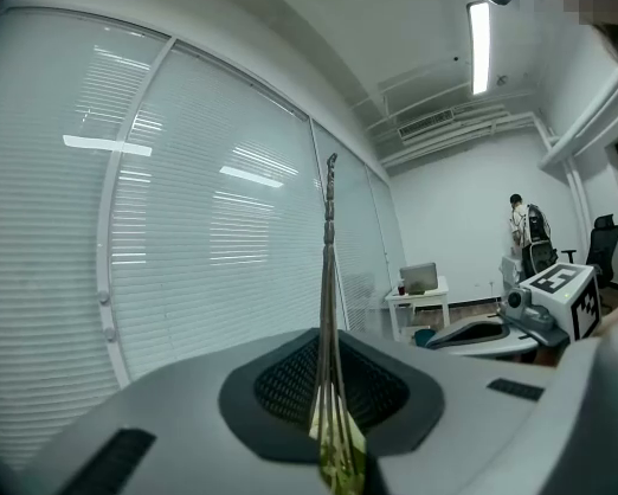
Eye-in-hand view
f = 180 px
Of the two, point <349, 232> and point <224, 267>, the one nearest the camera is point <224, 267>.
Of the two, point <381, 140> and point <194, 175>, the one nearest the camera is point <194, 175>.
Of the two, point <191, 329> and point <335, 78>, the one nearest the camera is point <191, 329>.
The depth of point <252, 297> is 69.0 centimeters.
